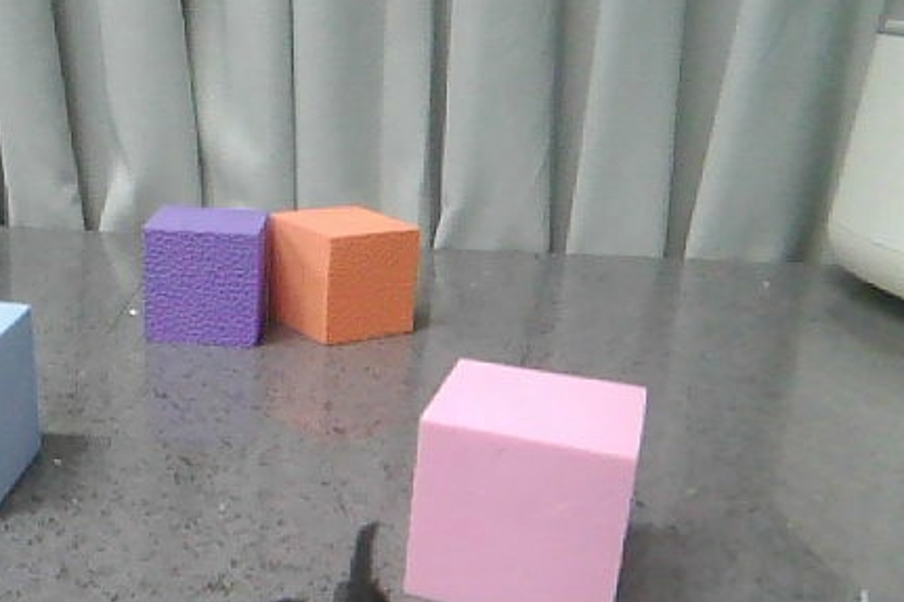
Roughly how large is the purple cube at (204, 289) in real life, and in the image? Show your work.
Physical size ≈ 7.4 cm
Opposite edges: (203, 342), (206, 208)
Size in the image = √((206 - 203)² + (342 - 208)²) = 134 px
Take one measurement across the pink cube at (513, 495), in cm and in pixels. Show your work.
Physical size ≈ 6.1 cm
Opposite edges: (415, 480), (629, 513)
Size in the image = √((629 - 415)² + (513 - 480)²) = 217 px
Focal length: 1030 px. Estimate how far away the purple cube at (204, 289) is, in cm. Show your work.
Depth = focal length · physical size / size in the image = 1030 · 7.4 / 134 = 56.9 cm
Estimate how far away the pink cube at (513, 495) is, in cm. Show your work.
Depth = focal length · physical size / size in the image = 1030 · 6.1 / 217 = 29.0 cm
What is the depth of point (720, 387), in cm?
51.6
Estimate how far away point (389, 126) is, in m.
0.752
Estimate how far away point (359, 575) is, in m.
0.123
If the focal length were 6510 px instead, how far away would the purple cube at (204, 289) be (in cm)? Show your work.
Depth = focal length · physical size / size in the image = 6510 · 7.4 / 134 = 359.5 cm
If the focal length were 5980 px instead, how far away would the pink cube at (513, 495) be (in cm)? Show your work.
Depth = focal length · physical size / size in the image = 5980 · 6.1 / 217 = 168.1 cm
